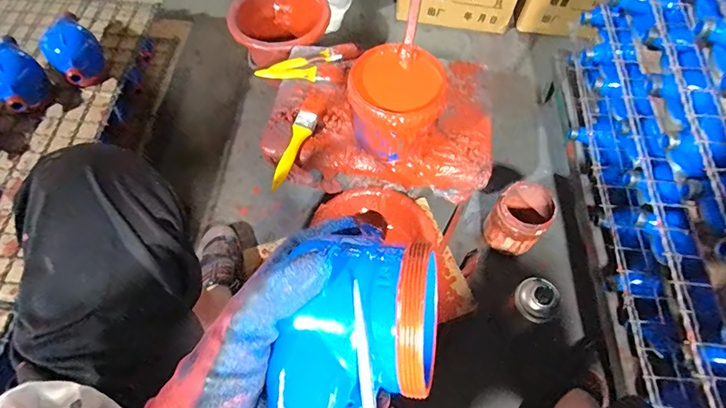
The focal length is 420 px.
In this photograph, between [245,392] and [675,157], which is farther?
[675,157]

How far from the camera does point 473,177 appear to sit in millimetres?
703

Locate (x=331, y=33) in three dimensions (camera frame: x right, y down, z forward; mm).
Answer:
(-84, -453, 1125)

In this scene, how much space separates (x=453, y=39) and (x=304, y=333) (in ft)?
3.492

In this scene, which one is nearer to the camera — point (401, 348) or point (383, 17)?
point (401, 348)

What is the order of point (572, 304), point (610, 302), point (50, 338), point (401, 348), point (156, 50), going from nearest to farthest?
1. point (401, 348)
2. point (50, 338)
3. point (610, 302)
4. point (572, 304)
5. point (156, 50)

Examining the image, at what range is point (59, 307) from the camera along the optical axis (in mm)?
327

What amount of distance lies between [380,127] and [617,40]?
1.448 ft

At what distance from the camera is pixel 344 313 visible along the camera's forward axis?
20.1cm

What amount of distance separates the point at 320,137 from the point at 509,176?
421 mm

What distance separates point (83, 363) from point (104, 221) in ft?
0.363

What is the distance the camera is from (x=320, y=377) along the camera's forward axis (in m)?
0.193

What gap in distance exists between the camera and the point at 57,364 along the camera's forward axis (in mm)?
315

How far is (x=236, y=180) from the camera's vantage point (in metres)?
0.851

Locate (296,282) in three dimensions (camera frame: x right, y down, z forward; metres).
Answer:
(-0.029, 0.035, 0.188)

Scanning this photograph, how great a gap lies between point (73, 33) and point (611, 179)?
91.7 cm

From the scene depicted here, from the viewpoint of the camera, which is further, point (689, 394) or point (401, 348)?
point (689, 394)

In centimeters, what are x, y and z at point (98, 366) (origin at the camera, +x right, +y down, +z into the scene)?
(-20.3, 12.5, 32.4)

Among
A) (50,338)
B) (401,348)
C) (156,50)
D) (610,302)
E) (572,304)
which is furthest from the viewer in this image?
(156,50)

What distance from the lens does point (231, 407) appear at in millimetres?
190

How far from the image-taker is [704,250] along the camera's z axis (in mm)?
541

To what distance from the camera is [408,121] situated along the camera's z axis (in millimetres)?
596

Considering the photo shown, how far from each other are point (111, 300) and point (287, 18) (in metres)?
0.839
